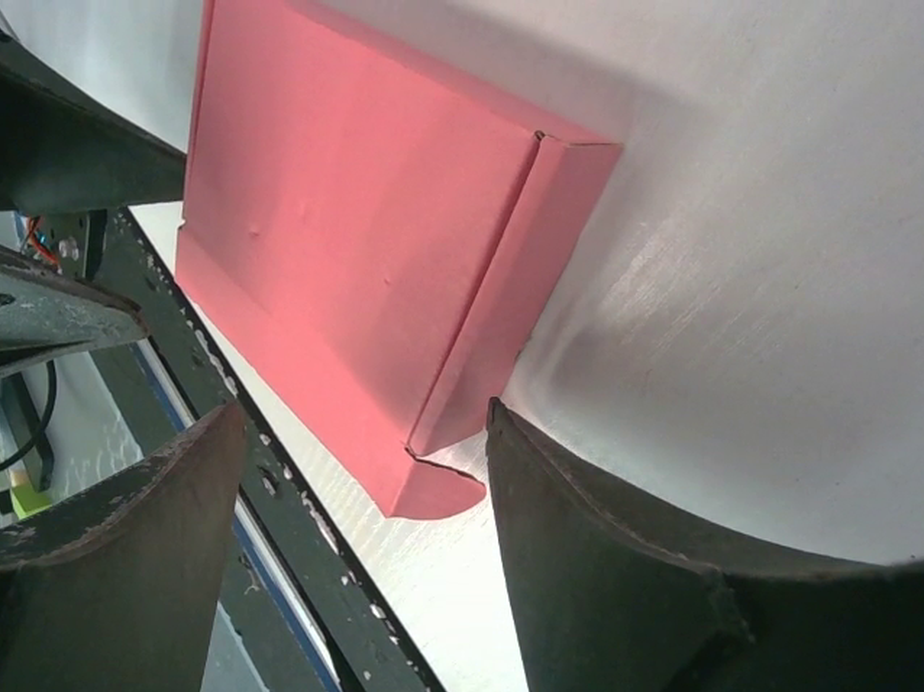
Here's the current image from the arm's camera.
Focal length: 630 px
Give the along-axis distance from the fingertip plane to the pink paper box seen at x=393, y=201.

0.034 m.

